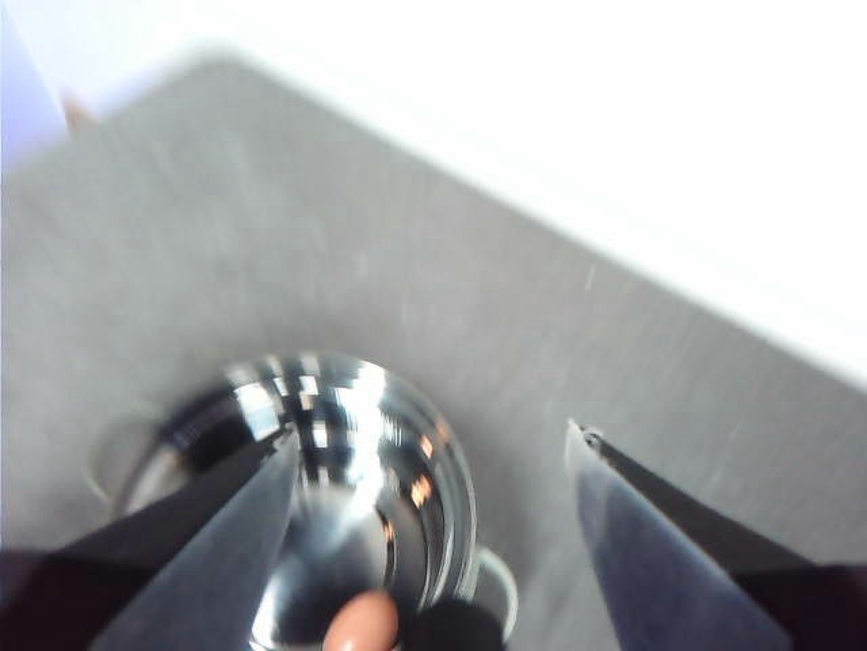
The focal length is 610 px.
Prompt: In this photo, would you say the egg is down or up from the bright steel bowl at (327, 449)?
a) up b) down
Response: b)

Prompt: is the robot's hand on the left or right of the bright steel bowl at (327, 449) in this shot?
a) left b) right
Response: b)

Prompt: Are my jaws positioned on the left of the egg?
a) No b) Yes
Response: a)

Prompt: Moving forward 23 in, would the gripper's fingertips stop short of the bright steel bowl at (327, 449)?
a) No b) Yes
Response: a)

